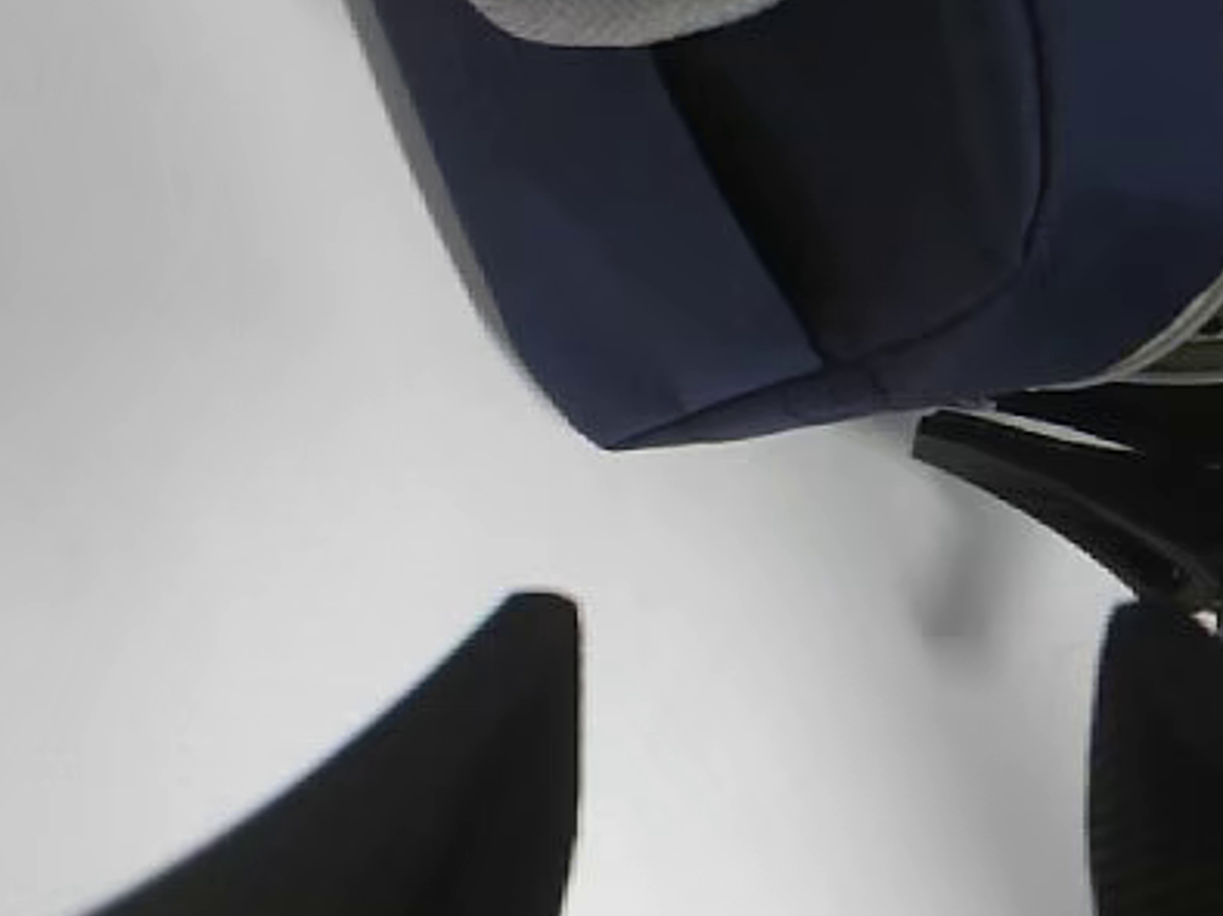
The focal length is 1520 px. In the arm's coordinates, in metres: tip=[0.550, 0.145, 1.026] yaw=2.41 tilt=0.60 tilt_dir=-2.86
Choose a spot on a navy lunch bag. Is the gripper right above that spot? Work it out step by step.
Navy lunch bag: at (895, 23)
Spot straight below the gripper: (460, 600)
Offset right in the image ≈ 0.031 m
Offset up in the image ≈ 0.084 m
Image right, in the arm's axes = (cos(yaw), sin(yaw)) = (cos(2.41), sin(2.41)) = (-0.744, 0.668)
Image up, in the arm's axes = (-sin(yaw), cos(yaw)) = (-0.668, -0.744)
Move = offset right × image right + offset up × image up = 0.031 × (-0.744, 0.668) + 0.084 × (-0.668, -0.744) = (-0.079, -0.042) m
New position = tip + move = (0.550, 0.145) + (-0.079, -0.042) = (0.471, 0.103) m
Length of the move = √((-0.079)² + (-0.042)²) = 0.089 m
Lined up (within 0.02 m)? 0.089 ≥ 0.02, so no
